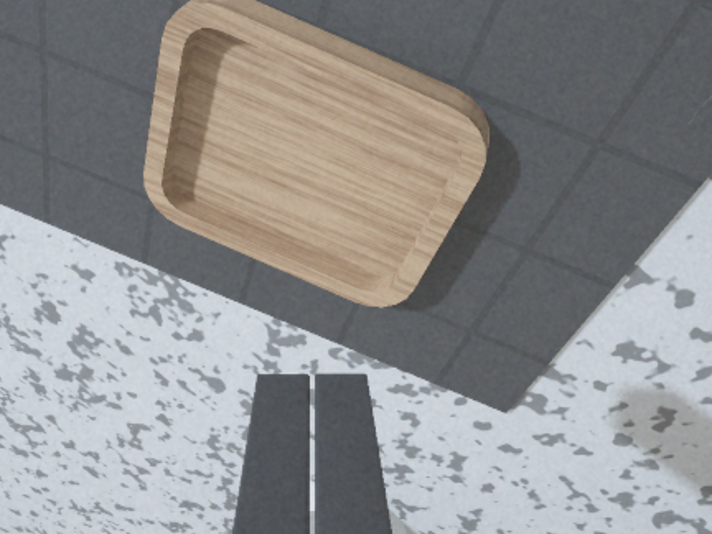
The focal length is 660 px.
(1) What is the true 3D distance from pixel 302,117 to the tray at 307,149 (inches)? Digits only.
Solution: 0.4
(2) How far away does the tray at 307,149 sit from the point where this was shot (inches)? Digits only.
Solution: 7.5
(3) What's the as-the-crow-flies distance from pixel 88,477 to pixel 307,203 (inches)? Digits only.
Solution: 10.0
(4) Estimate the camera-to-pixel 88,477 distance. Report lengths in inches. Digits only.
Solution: 14.5
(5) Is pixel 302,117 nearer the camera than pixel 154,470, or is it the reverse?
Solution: pixel 302,117
